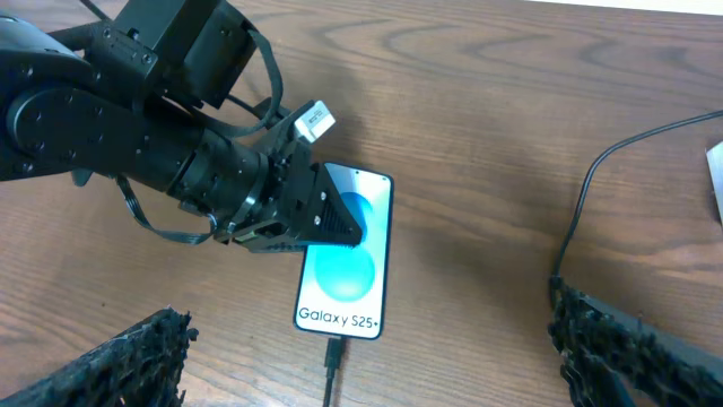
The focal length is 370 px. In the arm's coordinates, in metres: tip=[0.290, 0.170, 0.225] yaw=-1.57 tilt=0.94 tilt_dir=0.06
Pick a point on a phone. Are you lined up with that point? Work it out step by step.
Phone: pixel (342, 283)
Where the gripper would land, going straight down: (380, 385)
Offset right in the picture ≈ -0.031 m
Offset up in the picture ≈ 0.080 m
Picture right, in the arm's axes = (cos(yaw), sin(yaw)) = (cos(-1.57), sin(-1.57)) = (0.001, -1.000)
Picture up, in the arm's axes = (-sin(yaw), cos(yaw)) = (1.000, 0.001)
Move = offset right × picture right + offset up × picture up = -0.031 × (0.001, -1.000) + 0.080 × (1.000, 0.001) = (0.080, 0.031) m
Goal = tip + move = (0.290, 0.170) + (0.080, 0.031) = (0.370, 0.201) m
Length of the move = √(0.080² + 0.031²) = 0.086 m
Lined up (within 0.02 m)? 0.086 ≥ 0.02, so no
